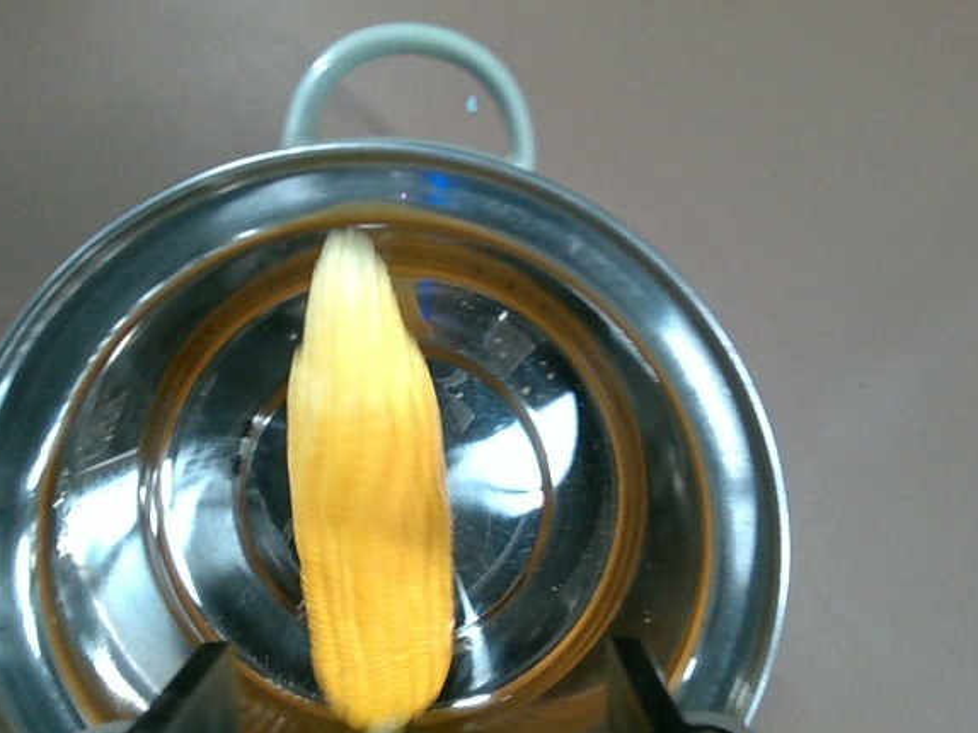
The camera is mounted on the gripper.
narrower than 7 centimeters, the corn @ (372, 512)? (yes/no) Yes
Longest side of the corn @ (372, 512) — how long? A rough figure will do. 16 centimeters
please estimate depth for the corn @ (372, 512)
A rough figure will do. 20 centimeters
